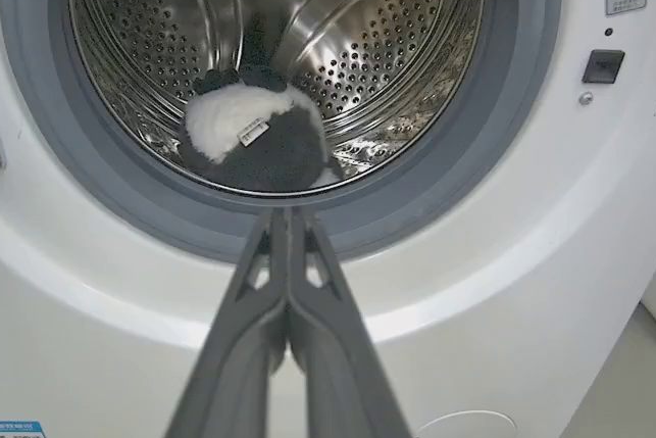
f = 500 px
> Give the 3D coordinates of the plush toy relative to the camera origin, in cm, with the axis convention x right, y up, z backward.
-3.8, 4.4, -45.7
